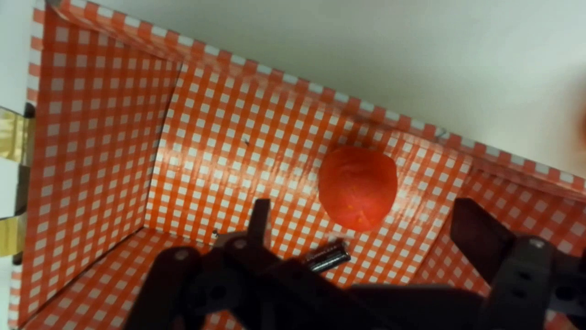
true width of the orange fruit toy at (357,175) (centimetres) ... 4.8
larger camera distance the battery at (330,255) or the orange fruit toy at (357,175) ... battery
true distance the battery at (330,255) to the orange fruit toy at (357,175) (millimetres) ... 81
